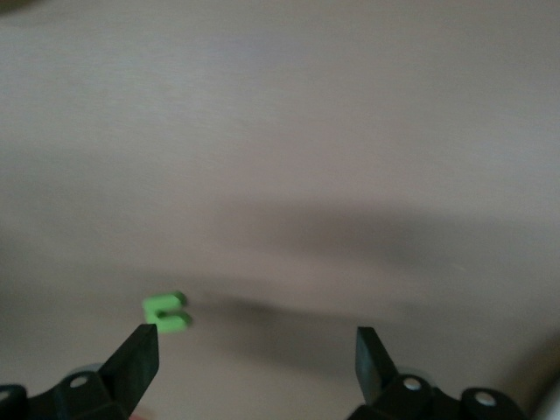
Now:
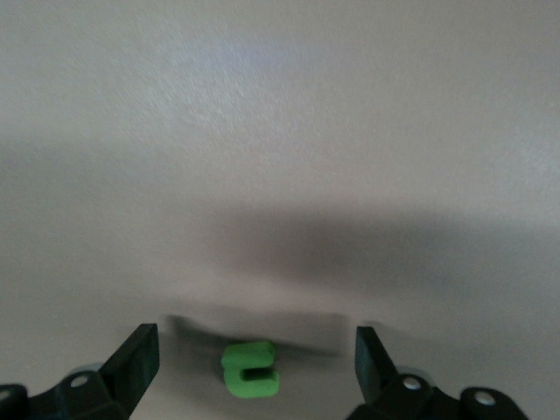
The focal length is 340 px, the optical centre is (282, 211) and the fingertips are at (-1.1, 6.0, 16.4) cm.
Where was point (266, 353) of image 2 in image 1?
[176, 300]
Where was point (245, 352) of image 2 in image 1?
[160, 298]
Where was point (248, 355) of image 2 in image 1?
[162, 300]
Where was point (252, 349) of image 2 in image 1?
[164, 297]
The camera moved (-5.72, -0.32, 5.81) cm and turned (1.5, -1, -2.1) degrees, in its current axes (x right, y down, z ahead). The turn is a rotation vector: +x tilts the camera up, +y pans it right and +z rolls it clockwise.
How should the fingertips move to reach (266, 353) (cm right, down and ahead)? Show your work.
Same point in image 1: (176, 300)
Lens distortion: small
Corrected for the turn = (176, 300) rotated by (-1.5, 1, 2.1) degrees = (178, 305)
Disparity in x = 178 - 266 = -88 px
Pixels from centre = 178 - 282 = -104 px
Depth = (focal length * move right - pixels from centre * move ahead) / disparity = (340 * (-5.72) - (-104) * 5.81) / (-88) = (-1944.8 - (-604.24)) / (-88) = -1340.56 / (-88) = 15.2 cm
Right of the camera = (x - centre x) * depth / focal length = (266 - 282) * 15.2 / 340 = -0.7 cm
Down from the camera = (y - centre y) * depth / focal length = (353 - 211) * 15.2 / 340 = 6.3 cm
Offset = (right, down, depth) - fingertips = (-0.7, 6.3, 15.2) - (-1.1, 6.0, 16.4) = (0.4, 0.3, -1.2) cm
Between the fingers? yes
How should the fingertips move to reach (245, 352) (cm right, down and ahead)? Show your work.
Same point in image 1: (160, 298)
Lens distortion: small
Corrected for the turn = (160, 298) rotated by (-1.5, 1, 2.1) degrees = (163, 303)
Disparity in x = 163 - 245 = -82 px
Pixels from centre = 163 - 282 = -119 px
Depth = (focal length * move right - pixels from centre * move ahead) / disparity = (340 * (-5.72) - (-119) * 5.81) / (-82) = (-1944.8 - (-691.39)) / (-82) = -1253.41 / (-82) = 15.3 cm
Right of the camera = (x - centre x) * depth / focal length = (245 - 282) * 15.3 / 340 = -1.7 cm
Down from the camera = (y - centre y) * depth / focal length = (352 - 211) * 15.3 / 340 = 6.3 cm
Offset = (right, down, depth) - fingertips = (-1.7, 6.3, 15.3) - (-1.1, 6.0, 16.4) = (-0.6, 0.3, -1.1) cm
Between the fingers? yes
